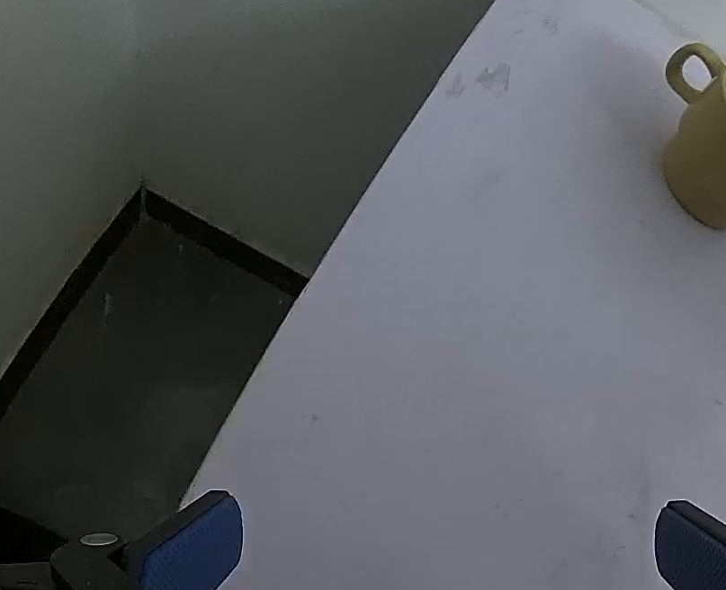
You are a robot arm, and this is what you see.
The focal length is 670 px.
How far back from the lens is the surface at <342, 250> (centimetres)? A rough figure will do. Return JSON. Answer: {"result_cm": 32}
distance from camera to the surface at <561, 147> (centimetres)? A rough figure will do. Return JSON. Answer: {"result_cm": 37}
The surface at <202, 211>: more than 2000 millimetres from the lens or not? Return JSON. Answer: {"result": false}
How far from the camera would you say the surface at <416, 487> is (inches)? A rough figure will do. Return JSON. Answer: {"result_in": 11}
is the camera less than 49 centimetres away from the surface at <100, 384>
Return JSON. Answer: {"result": false}
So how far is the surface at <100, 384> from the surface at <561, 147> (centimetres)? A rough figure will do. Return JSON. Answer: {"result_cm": 83}
